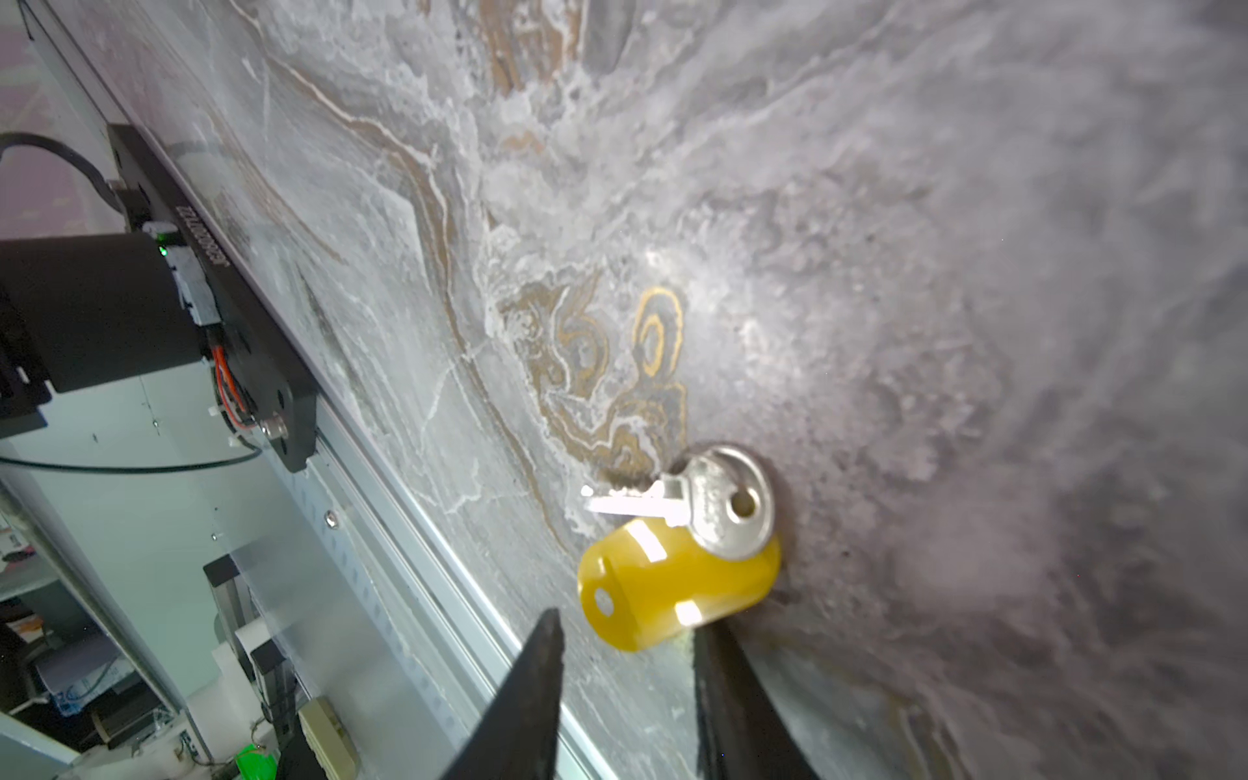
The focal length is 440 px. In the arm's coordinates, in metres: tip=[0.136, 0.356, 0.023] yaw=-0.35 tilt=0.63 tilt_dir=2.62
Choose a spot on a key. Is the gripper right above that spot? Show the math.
Key: at (723, 502)
Going straight down, the gripper lands at: (623, 630)
Gap right in the image ≈ 0.018 m
Gap up in the image ≈ 0.035 m
Image right, in the arm's axes = (cos(yaw), sin(yaw)) = (cos(-0.35), sin(-0.35)) = (0.939, -0.343)
Image up, in the arm's axes = (-sin(yaw), cos(yaw)) = (0.343, 0.939)
Move = gap right × image right + gap up × image up = 0.018 × (0.939, -0.343) + 0.035 × (0.343, 0.939) = (0.029, 0.027) m
Goal = tip + move = (0.136, 0.356) + (0.029, 0.027) = (0.165, 0.383) m
Distance to move = √(0.029² + 0.027²) = 0.040 m
Lined up (within 0.02 m)? 0.040 ≥ 0.02, so no
